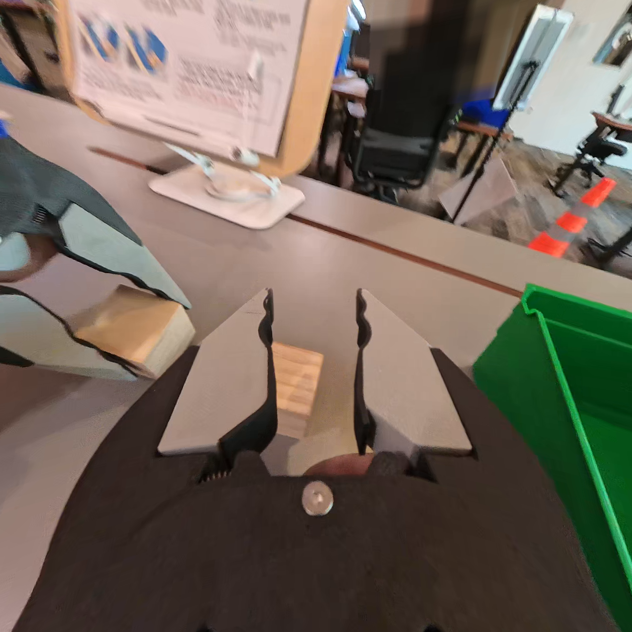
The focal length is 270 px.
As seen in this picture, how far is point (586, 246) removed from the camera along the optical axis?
235.0cm

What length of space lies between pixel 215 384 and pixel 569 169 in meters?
4.734

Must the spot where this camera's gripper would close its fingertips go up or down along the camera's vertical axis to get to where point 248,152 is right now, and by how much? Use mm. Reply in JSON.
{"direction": "up", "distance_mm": 169}

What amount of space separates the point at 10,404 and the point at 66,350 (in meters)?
0.100

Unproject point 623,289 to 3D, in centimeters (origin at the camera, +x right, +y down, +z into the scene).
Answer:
(50.8, -4.3, 43.8)

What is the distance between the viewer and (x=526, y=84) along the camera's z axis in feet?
3.787

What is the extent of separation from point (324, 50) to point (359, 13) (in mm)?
2956

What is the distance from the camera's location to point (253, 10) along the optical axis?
257 millimetres

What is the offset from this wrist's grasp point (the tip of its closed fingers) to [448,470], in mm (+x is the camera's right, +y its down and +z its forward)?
(30, 48, -95)

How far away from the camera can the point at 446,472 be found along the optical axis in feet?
0.189

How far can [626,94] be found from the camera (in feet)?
14.115

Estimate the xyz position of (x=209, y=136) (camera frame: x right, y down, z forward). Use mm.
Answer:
(-123, -207, 306)

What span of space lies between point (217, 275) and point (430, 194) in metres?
2.882

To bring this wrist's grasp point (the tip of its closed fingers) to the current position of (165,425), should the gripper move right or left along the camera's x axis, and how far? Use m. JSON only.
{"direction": "left", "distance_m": 0.037}

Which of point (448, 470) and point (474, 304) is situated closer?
point (448, 470)

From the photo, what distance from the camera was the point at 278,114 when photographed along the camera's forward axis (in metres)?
0.281

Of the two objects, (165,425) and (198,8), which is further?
(198,8)

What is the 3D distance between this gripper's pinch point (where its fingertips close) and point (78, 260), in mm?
143

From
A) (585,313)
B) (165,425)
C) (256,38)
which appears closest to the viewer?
(165,425)

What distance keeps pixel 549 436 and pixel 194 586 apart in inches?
7.59

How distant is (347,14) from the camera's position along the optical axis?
0.796 ft

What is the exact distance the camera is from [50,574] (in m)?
0.043

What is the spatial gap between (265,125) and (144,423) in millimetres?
321

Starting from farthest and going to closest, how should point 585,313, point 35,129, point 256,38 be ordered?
point 35,129 → point 256,38 → point 585,313

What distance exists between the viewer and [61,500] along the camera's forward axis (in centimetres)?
16.5

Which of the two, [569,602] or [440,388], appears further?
[440,388]

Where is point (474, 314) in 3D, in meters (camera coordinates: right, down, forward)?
(0.204, -0.002, 0.342)
